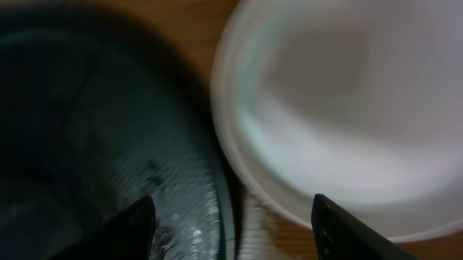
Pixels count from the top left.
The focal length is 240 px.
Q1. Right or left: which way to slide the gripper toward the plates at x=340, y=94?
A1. right

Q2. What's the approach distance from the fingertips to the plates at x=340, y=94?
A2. 8.7 cm

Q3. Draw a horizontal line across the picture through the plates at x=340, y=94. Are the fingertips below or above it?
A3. below

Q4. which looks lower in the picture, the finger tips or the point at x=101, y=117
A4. the finger tips

